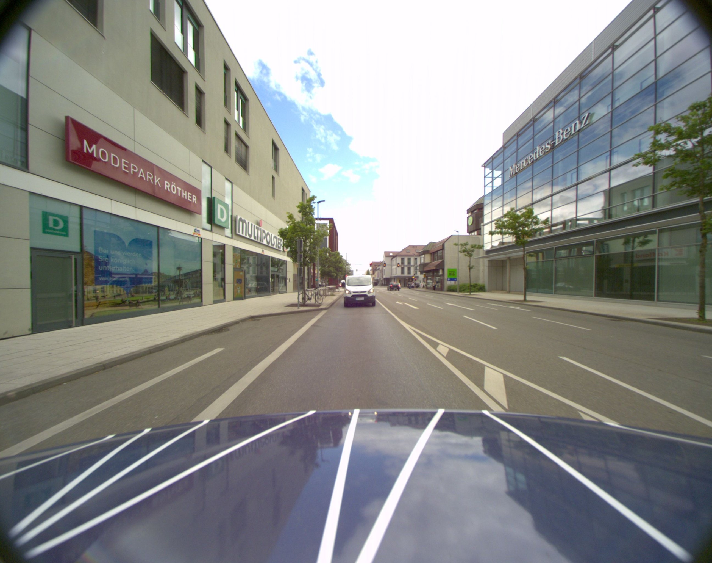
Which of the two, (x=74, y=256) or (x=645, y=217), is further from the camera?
(x=645, y=217)

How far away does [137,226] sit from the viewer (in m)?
9.55

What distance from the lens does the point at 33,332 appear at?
21.3 ft

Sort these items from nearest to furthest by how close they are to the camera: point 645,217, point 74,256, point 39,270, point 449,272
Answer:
point 39,270 < point 74,256 < point 645,217 < point 449,272

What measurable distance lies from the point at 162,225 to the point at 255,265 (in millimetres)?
9867

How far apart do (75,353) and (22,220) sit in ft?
12.5

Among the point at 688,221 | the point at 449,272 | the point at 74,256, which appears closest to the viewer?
the point at 74,256

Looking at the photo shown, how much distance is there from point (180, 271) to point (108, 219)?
375cm

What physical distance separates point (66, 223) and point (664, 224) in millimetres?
24631

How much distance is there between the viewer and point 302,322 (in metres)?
10.4

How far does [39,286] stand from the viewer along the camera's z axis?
6.66m

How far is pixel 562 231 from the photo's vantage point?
1995 cm

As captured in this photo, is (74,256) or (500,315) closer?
(74,256)

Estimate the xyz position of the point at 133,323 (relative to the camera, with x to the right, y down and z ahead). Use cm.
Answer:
(-791, 140, 883)

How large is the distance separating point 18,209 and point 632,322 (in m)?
20.1

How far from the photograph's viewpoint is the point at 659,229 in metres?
13.8

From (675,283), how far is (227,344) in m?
21.4

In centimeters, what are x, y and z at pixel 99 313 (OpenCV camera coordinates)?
(-842, 96, 815)

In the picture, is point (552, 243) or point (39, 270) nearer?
point (39, 270)

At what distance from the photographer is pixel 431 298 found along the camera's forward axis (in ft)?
73.7

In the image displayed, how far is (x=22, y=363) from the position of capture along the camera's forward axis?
4886mm

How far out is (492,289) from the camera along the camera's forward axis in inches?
1259

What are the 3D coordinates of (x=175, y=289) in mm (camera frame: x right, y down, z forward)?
(-8364, 219, 11522)
